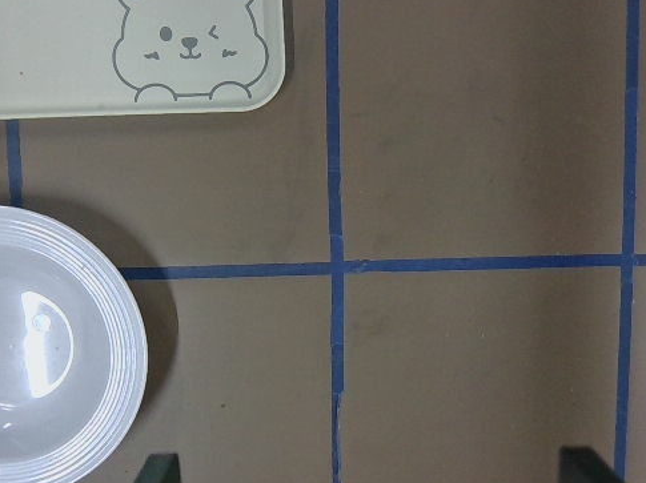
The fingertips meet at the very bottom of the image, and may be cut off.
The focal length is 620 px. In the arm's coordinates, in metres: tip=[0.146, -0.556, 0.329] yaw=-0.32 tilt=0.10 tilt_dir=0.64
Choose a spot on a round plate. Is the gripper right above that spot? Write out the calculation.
Round plate: at (19, 354)
Where the gripper would land: (314, 300)
Offset right in the image ~ -0.231 m
Offset up in the image ~ -0.035 m
Image right, in the arm's axes = (cos(yaw), sin(yaw)) = (cos(-0.32), sin(-0.32)) = (0.949, -0.315)
Image up, in the arm's axes = (-sin(yaw), cos(yaw)) = (0.315, 0.949)
Move = offset right * image right + offset up * image up = -0.231 * (0.949, -0.315) + (-0.035) * (0.315, 0.949) = (-0.230, 0.040) m
Goal = tip + move = (0.146, -0.556) + (-0.230, 0.040) = (-0.084, -0.516) m
Length of the move = sqrt((-0.230)**2 + 0.040**2) = 0.233 m
Lined up (within 0.02 m)? 0.233 >= 0.02, so no
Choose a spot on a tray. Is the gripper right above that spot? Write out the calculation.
Tray: at (48, 17)
Where the gripper would land: (314, 300)
Offset right in the image ~ -0.192 m
Offset up in the image ~ 0.218 m
Image right, in the arm's axes = (cos(yaw), sin(yaw)) = (cos(-0.32), sin(-0.32)) = (0.949, -0.315)
Image up, in the arm's axes = (-sin(yaw), cos(yaw)) = (0.315, 0.949)
Move = offset right * image right + offset up * image up = -0.192 * (0.949, -0.315) + 0.218 * (0.315, 0.949) = (-0.114, 0.267) m
Goal = tip + move = (0.146, -0.556) + (-0.114, 0.267) = (0.032, -0.289) m
Length of the move = sqrt((-0.114)**2 + 0.267**2) = 0.290 m
Lined up (within 0.02 m)? 0.290 >= 0.02, so no
